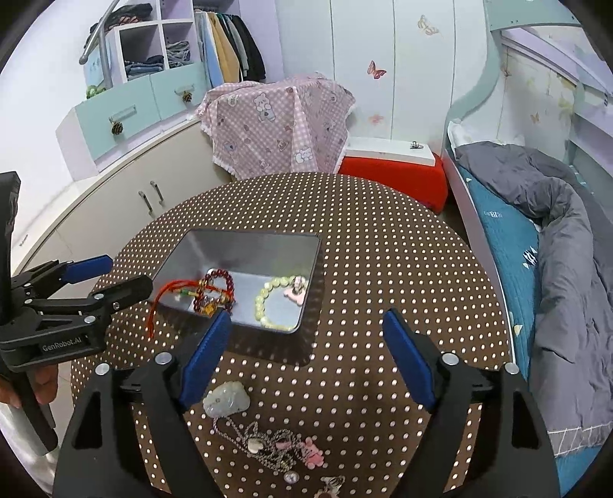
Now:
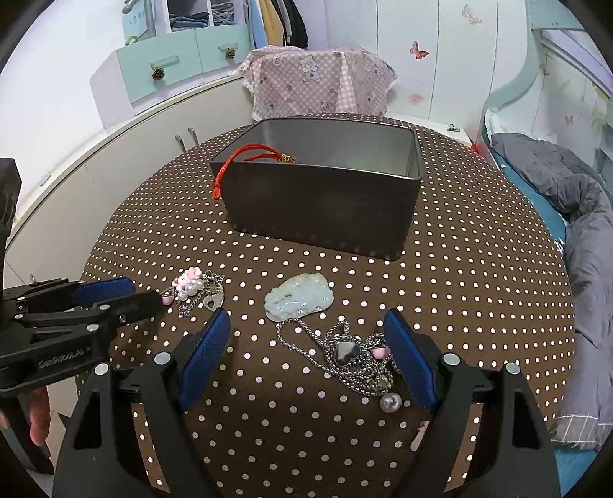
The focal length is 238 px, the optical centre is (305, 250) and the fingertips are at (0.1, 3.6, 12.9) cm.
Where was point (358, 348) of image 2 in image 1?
[264, 443]
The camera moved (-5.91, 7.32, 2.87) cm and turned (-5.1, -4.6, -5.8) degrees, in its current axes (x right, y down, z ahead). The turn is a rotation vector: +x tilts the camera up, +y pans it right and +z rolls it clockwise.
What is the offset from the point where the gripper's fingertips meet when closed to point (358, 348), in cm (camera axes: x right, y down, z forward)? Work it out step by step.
In image 1: (264, 443)
Lens distortion: too large to triangulate
Depth ~ 11.2 cm
Right of the camera ~ 2.7 cm
Down from the camera ~ 5.0 cm
Offset = (right, down, depth) - fingertips = (2.7, 5.0, 11.2) - (0.1, 3.6, 12.9) = (2.6, 1.4, -1.7) cm
Between the fingers? maybe
